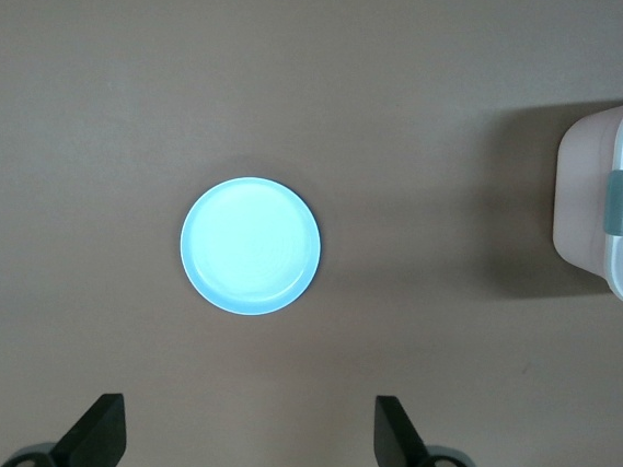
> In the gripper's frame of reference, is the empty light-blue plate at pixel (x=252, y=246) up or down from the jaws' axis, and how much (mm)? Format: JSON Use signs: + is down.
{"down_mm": -43}
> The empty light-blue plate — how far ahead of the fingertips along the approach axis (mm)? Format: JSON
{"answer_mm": 420}
